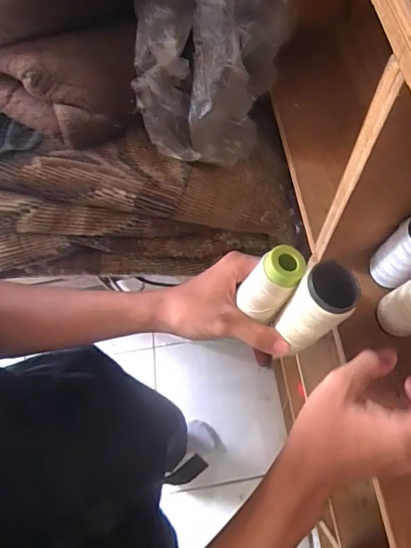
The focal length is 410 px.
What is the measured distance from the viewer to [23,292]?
0.40 metres

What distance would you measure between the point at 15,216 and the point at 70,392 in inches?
7.46

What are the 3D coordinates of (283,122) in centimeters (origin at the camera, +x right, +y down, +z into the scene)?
(9.8, -19.1, 47.9)

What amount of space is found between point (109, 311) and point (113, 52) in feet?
0.85

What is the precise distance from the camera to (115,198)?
45.0 centimetres

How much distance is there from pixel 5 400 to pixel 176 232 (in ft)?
0.75

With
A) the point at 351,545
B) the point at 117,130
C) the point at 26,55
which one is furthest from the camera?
the point at 351,545

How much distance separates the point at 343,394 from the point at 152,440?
0.28m

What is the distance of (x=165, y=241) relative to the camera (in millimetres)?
523

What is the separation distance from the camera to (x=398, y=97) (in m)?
0.18

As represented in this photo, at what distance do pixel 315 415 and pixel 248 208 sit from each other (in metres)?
0.25

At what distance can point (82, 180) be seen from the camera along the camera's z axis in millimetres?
445

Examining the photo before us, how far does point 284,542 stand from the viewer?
310 mm

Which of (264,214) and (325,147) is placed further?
(264,214)

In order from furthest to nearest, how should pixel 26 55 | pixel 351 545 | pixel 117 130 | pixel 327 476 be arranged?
pixel 351 545 > pixel 117 130 > pixel 26 55 > pixel 327 476

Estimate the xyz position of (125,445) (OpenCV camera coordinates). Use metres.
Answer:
(-0.076, 0.168, 0.476)

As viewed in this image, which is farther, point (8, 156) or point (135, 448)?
point (135, 448)

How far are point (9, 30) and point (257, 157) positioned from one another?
30.5cm

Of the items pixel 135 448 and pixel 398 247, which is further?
pixel 135 448

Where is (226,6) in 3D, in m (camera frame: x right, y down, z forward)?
(0.019, -0.248, 0.345)

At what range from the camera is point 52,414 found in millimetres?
433

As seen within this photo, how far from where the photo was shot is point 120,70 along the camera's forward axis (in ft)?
1.37

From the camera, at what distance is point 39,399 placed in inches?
17.18
